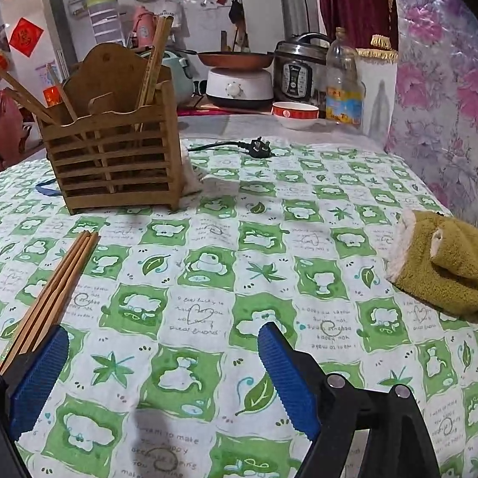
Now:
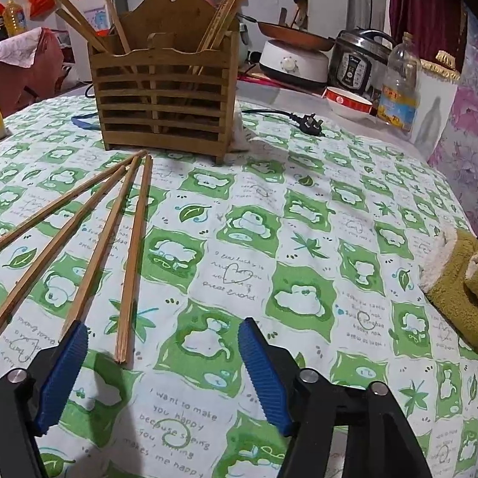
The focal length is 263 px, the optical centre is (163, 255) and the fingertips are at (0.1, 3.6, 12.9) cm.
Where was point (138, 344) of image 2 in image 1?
[121, 389]
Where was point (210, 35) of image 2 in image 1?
[144, 91]
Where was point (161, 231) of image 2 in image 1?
[127, 287]
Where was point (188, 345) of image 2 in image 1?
[164, 384]
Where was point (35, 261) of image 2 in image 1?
[23, 330]
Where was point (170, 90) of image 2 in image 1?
[117, 150]
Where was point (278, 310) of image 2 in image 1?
[241, 338]
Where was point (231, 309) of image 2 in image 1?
[197, 346]
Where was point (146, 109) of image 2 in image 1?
[99, 172]
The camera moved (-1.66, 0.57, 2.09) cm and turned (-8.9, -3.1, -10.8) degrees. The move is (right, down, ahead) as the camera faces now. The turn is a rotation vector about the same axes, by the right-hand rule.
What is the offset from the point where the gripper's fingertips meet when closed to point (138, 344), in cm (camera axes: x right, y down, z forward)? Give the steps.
Same point in image 1: (121, 389)
Lens distortion: too large to triangulate
Estimated depth ≈ 13.0 cm
Right of the camera ≈ -1.3 cm
Down from the camera ≈ 4.6 cm
From the fingertips = (right, down, depth) - fingertips = (-1.3, 4.6, 13.0) - (0.1, 3.6, 12.9) = (-1.4, 1.0, 0.1) cm
Between the fingers? yes
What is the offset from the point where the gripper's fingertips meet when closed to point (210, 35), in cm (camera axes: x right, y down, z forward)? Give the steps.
Same point in image 1: (144, 91)
Lens distortion: too large to triangulate
Estimated depth ≈ 16.9 cm
Right of the camera ≈ 4.1 cm
Down from the camera ≈ -19.4 cm
From the fingertips = (right, down, depth) - fingertips = (4.1, -19.4, 16.9) - (0.1, 3.6, 12.9) = (4.0, -23.0, 4.0) cm
Between the fingers? no
